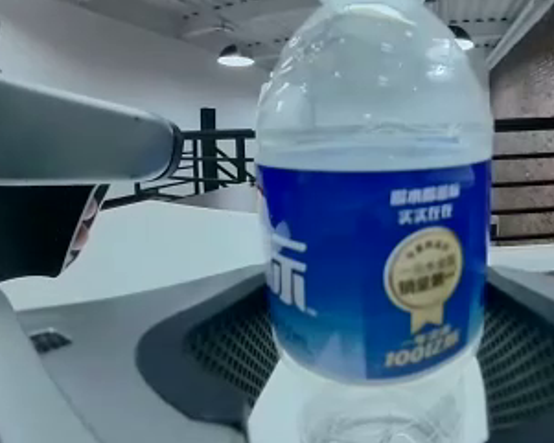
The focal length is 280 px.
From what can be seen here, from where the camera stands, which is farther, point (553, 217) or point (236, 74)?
point (236, 74)

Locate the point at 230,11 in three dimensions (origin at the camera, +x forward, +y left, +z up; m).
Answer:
(3.363, 0.869, 2.846)

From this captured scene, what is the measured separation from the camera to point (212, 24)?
356.3cm

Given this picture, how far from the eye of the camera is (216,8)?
11.378 feet

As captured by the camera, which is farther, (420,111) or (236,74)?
(236,74)

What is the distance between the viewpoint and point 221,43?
451.8cm

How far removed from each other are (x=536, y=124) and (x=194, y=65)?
4.76 metres

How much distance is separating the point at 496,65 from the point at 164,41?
5691 millimetres

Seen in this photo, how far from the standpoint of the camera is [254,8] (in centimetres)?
316.4

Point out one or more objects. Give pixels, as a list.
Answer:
- bottle (374, 208)

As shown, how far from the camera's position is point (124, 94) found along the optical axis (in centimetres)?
354.5

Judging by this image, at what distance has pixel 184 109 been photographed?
14.322ft

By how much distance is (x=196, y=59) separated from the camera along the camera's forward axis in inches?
166.83

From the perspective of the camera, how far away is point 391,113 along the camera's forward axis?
5.4 cm

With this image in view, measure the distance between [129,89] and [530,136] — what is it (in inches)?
209.70

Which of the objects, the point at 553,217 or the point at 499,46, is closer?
the point at 553,217

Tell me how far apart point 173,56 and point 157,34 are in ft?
1.40

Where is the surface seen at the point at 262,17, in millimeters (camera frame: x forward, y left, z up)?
(3185, 382, 2656)
